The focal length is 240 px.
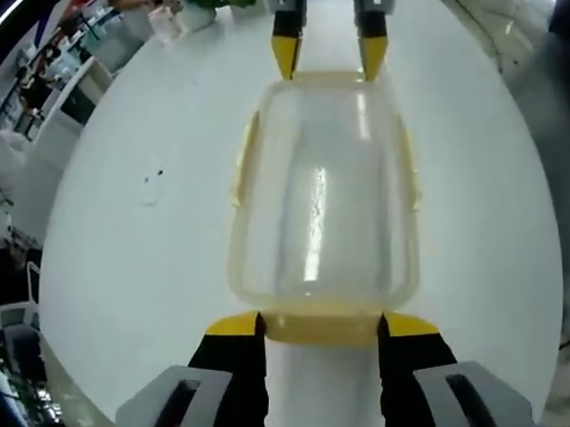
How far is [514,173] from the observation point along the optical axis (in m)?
0.194

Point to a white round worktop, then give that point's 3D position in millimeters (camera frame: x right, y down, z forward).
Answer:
[133,269], at (-231, 86, 298)

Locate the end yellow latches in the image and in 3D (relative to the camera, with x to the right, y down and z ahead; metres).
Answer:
(324, 325), at (0.018, 0.057, 0.110)

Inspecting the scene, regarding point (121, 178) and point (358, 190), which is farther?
point (121, 178)

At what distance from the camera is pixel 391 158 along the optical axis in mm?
208

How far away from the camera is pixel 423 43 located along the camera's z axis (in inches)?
12.12

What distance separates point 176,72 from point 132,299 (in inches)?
20.08

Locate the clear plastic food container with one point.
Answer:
[321,197]

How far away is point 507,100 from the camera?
0.225 metres

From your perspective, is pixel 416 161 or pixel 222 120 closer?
pixel 416 161

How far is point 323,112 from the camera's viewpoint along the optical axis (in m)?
0.227

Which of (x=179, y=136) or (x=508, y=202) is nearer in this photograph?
(x=508, y=202)

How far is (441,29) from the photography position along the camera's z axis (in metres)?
0.314

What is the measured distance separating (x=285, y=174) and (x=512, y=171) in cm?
29.2

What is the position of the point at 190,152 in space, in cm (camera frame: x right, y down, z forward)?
(-14.7, -9.1, 33.8)

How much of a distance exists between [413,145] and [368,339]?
23.4cm

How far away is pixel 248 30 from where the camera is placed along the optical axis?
0.459 meters

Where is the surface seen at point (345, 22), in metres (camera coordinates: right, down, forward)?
(0.114, -0.414, 0.380)

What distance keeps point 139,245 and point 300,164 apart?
270 mm

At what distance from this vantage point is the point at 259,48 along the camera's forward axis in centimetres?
40.5
